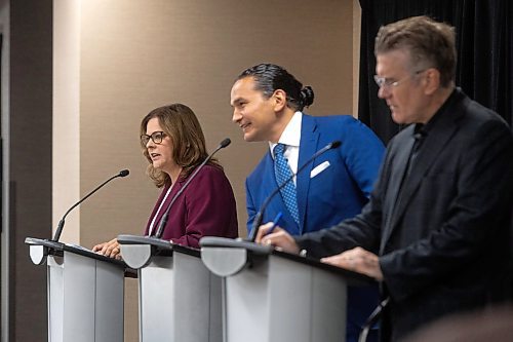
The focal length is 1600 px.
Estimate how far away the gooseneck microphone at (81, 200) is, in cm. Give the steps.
Opposite edges: (52, 239), (127, 168)
True size across the line of sight ≈ 38.9 cm
Apparent size = √((127 − 52)² + (239 − 168)²) = 103 px
Depth = focal length × true size ÷ apparent size = 1600 × 38.9 ÷ 103 = 604.3 cm
